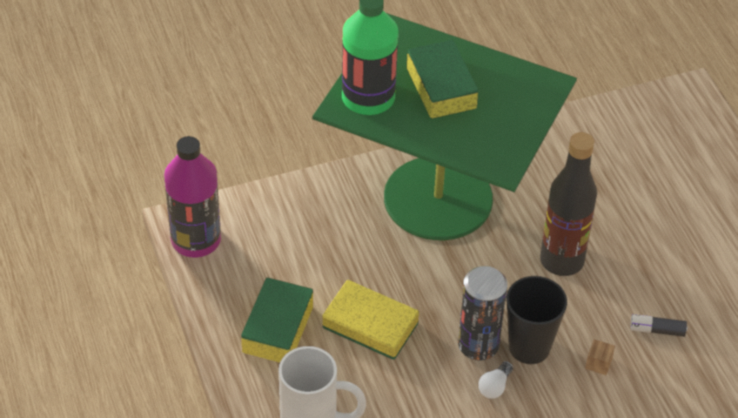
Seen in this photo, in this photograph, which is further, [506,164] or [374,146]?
[374,146]

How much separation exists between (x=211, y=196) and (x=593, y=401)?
549mm

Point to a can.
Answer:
(482,313)

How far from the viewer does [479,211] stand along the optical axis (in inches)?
94.03

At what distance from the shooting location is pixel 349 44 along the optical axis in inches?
84.86

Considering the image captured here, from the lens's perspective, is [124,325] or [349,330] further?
[124,325]

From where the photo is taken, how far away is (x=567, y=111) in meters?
2.523

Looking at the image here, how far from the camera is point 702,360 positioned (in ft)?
7.366

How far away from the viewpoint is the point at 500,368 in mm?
2201

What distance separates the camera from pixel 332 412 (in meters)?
2.124

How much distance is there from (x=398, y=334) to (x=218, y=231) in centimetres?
28.7

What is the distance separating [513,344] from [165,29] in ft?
5.137

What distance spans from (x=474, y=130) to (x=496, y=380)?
31.5 centimetres

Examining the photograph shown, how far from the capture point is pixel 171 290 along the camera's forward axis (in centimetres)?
230.5

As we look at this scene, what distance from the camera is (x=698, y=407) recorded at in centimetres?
219.9

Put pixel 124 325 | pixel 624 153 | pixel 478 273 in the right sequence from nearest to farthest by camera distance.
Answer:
pixel 478 273, pixel 624 153, pixel 124 325

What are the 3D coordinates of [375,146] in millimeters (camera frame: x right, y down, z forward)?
(12, -119, 3369)

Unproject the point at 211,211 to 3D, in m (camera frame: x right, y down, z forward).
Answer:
(-0.204, 0.003, 2.281)

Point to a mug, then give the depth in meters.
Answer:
(312, 377), 2.150 meters
